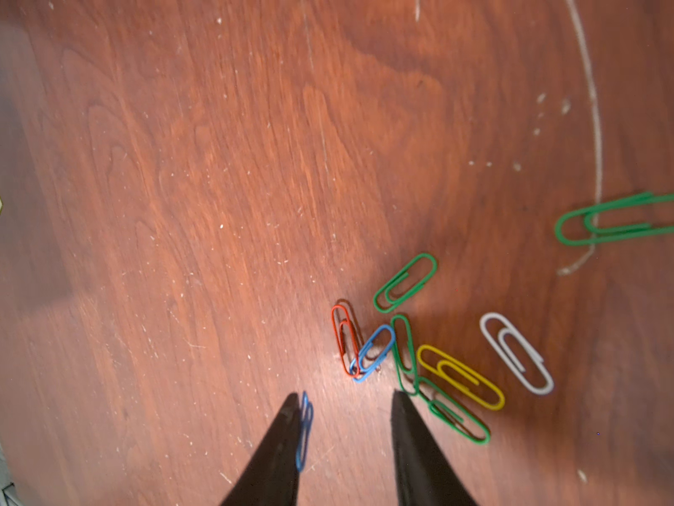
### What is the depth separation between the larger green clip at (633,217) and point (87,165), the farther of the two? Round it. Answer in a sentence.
It's 5 in deeper.

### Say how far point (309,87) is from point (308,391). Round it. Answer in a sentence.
My estimate is 5 in.

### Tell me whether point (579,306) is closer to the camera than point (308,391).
yes

